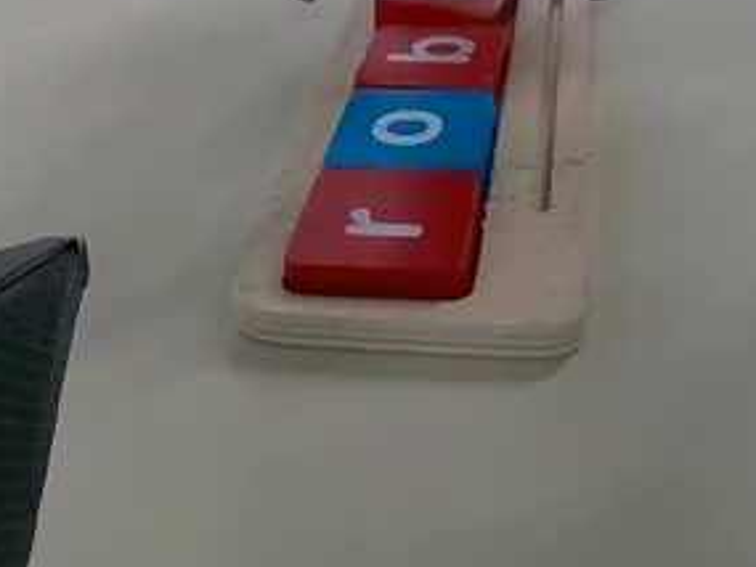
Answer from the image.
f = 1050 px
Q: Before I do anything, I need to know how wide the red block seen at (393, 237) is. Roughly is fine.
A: 0.03 m
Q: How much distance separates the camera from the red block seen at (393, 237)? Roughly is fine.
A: 0.18 m
